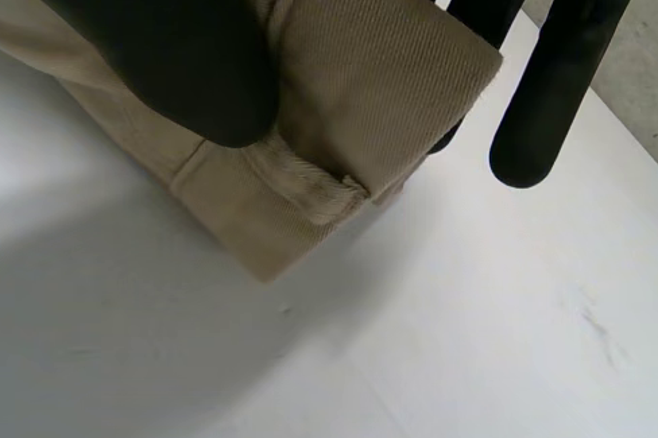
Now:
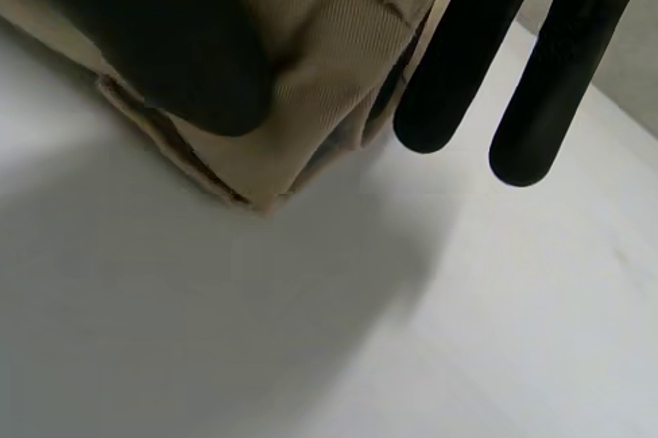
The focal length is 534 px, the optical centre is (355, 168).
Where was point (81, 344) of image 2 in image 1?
[98, 367]
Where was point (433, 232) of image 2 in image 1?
[411, 293]
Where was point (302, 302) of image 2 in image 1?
[276, 349]
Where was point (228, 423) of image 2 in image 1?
out of view
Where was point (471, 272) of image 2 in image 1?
[437, 334]
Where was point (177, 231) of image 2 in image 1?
[185, 279]
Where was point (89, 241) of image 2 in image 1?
[117, 284]
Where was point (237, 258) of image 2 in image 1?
[230, 306]
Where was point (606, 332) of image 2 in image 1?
[559, 403]
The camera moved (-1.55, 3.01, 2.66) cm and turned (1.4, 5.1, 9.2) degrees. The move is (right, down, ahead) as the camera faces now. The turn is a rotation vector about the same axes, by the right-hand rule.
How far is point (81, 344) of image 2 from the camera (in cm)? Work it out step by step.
In image 1: (98, 367)
Lens distortion: small
Corrected for the turn = (98, 367) rotated by (-1.4, -5.1, -9.2) degrees = (73, 436)
Shift in y = 436 − 344 = 92 px
Pixels from centre = 436 − 168 = 268 px
Depth = (focal length × move down − pixels from centre × move ahead) ÷ shift = (534 × 3.01 − 268 × 2.66) ÷ 92 = (1607.34 − 712.88) ÷ 92 = 894.46 ÷ 92 = 9.7 cm
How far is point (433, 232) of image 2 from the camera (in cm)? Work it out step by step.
In image 1: (411, 293)
Lens distortion: small
Corrected for the turn = (411, 293) rotated by (-1.4, -5.1, -9.2) degrees = (384, 299)
Shift in y = 299 − 232 = 67 px
Pixels from centre = 299 − 168 = 131 px
Depth = (focal length × move down − pixels from centre × move ahead) ÷ shift = (534 × 3.01 − 131 × 2.66) ÷ 67 = (1607.34 − 348.46) ÷ 67 = 1258.88 ÷ 67 = 18.8 cm
